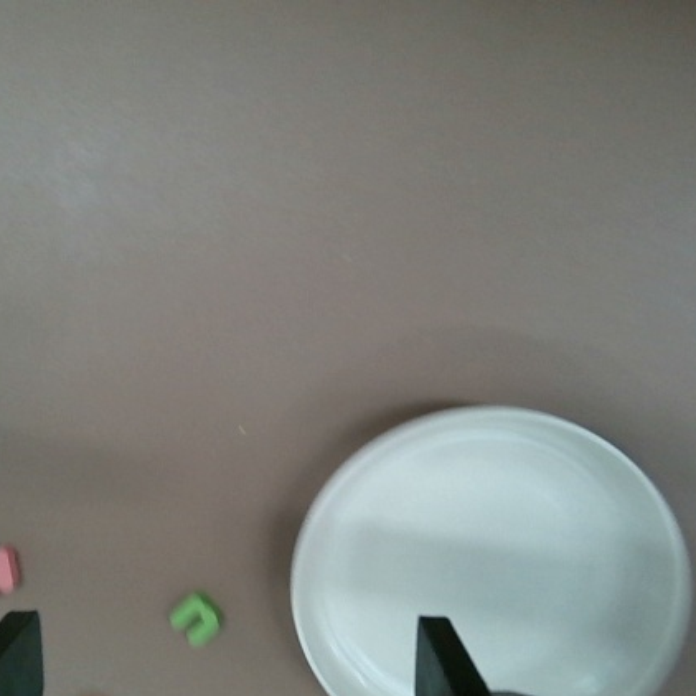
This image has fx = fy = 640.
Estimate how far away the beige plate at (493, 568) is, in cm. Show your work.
Actual size ≈ 19.9 cm
Opposite edges: (290, 601), (687, 559)
Apparent size = √((687 - 290)² + (601 - 559)²) = 399 px
Depth = focal length · actual size / apparent size = 640 · 19.9 / 399 = 31.9 cm
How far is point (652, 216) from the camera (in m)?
0.311
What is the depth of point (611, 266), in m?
0.317
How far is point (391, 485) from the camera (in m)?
0.339
